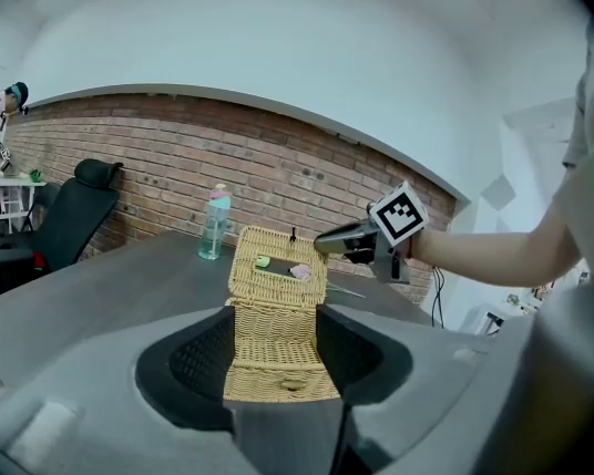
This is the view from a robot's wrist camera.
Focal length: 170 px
Of point [407, 240] and point [151, 190], the shallower in depth is point [407, 240].
The range from the camera to point [144, 318] is 224 mm.
Point [350, 174] lies at roughly 822 mm from the camera.
Straight-line distance, point [350, 174] to point [132, 214]: 1206 mm.
The range from the camera to point [132, 214] is 663 mm.
